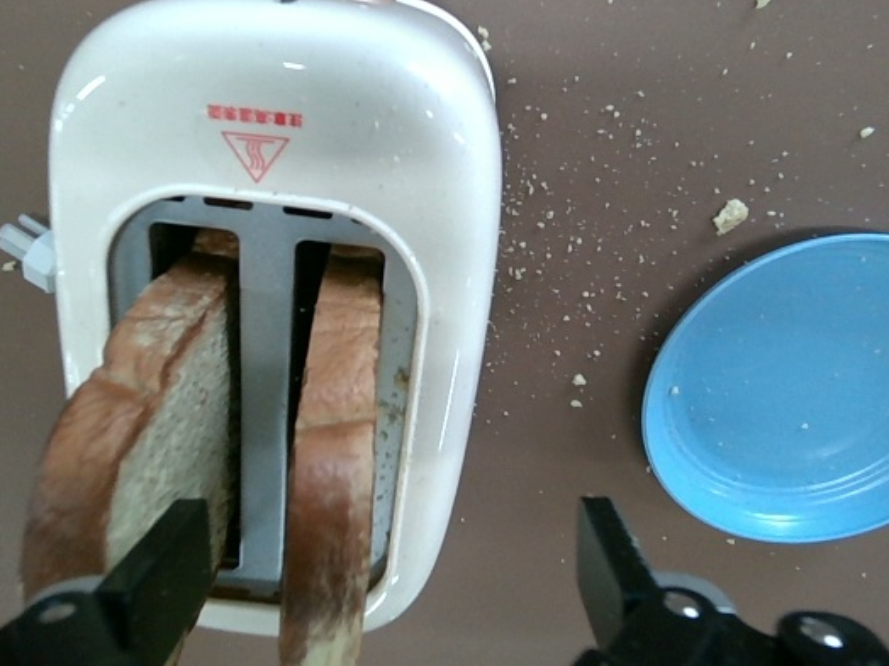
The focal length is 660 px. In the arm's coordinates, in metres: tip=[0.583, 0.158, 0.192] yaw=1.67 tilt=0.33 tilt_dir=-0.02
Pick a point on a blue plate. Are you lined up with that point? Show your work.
Blue plate: pixel (810, 407)
Where the gripper would land: (407, 417)
Gap right in the image ≈ 0.220 m
Gap up in the image ≈ -0.110 m
Image right, in the arm's axes = (cos(yaw), sin(yaw)) = (cos(1.67), sin(1.67)) = (-0.099, 0.995)
Image up, in the arm's axes = (-sin(yaw), cos(yaw)) = (-0.995, -0.099)
Move = gap right * image right + gap up * image up = 0.220 * (-0.099, 0.995) + (-0.110) * (-0.995, -0.099) = (0.088, 0.230) m
New position = tip + move = (0.583, 0.158) + (0.088, 0.230) = (0.671, 0.388) m
Distance to move = sqrt(0.088^2 + 0.230^2) = 0.246 m
Lined up (within 0.02 m)? 0.246 >= 0.02, so no
